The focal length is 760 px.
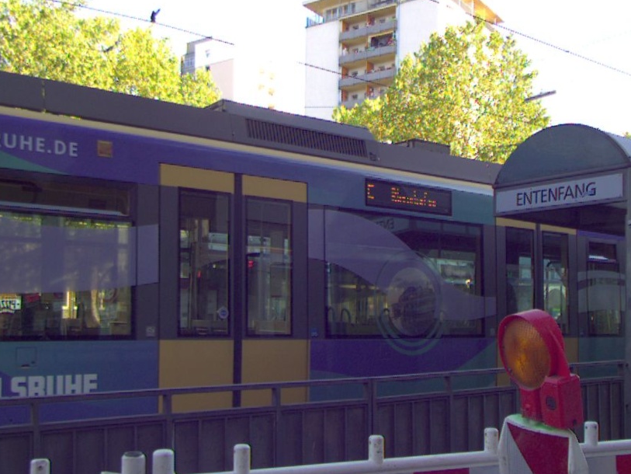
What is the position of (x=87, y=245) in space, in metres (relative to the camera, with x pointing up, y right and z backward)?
(-0.07, -1.82, -6.12)

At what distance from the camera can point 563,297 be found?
967 cm

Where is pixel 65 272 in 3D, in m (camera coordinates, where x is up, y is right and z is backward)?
(-0.27, -1.97, -6.02)

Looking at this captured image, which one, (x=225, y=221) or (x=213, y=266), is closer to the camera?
(x=213, y=266)

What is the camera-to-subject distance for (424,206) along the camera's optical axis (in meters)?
8.39

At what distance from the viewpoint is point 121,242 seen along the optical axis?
6.32 meters

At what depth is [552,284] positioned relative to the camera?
9620mm

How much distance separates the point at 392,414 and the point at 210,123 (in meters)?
3.33

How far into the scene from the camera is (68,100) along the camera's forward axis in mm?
6382

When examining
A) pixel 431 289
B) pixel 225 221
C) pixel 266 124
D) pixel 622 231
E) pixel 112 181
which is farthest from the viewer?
pixel 225 221

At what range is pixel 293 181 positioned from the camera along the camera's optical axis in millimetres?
7383

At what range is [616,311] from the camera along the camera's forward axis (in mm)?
6719

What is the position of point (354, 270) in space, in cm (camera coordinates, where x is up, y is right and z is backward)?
(-32, 39, -770)

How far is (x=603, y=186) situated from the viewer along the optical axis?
22.9 ft

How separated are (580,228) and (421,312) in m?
3.01

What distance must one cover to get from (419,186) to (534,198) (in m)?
1.30

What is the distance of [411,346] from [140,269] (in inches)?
123

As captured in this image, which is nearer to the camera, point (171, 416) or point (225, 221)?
point (171, 416)

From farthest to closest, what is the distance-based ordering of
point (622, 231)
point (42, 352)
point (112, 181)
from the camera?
point (622, 231) > point (112, 181) > point (42, 352)

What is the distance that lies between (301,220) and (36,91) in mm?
2589

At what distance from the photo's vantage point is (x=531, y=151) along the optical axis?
7634 mm

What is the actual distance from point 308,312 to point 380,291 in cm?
105

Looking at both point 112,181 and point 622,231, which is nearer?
point 112,181
